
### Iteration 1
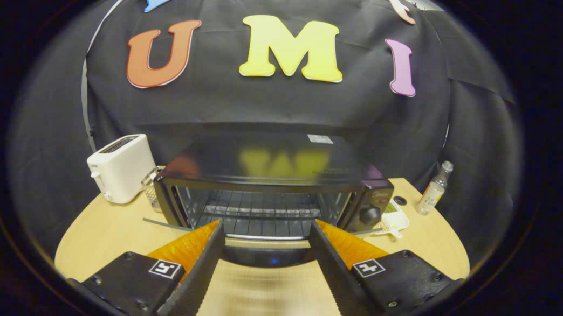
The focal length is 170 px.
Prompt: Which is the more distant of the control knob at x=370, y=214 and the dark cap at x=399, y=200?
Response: the dark cap

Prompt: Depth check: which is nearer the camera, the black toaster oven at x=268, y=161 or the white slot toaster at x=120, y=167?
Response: the black toaster oven

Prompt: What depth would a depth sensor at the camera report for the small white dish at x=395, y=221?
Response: roughly 14.0 inches

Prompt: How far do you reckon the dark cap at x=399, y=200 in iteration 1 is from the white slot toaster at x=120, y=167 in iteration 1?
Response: roughly 32.8 inches


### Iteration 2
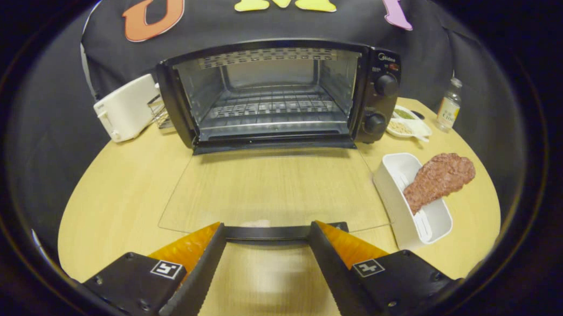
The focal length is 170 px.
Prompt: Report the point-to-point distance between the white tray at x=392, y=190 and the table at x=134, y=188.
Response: roughly 16.1 inches

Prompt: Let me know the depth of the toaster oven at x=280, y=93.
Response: roughly 15.7 inches

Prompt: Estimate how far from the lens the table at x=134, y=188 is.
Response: roughly 8.9 inches

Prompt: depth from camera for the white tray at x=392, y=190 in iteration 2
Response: roughly 7.1 inches

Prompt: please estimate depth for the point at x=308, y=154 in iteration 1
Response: roughly 11.4 inches

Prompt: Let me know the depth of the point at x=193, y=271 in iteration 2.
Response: roughly 2.6 inches

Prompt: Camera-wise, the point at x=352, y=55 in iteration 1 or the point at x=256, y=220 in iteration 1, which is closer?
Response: the point at x=256, y=220 in iteration 1

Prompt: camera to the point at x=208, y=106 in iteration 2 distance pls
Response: roughly 11.9 inches

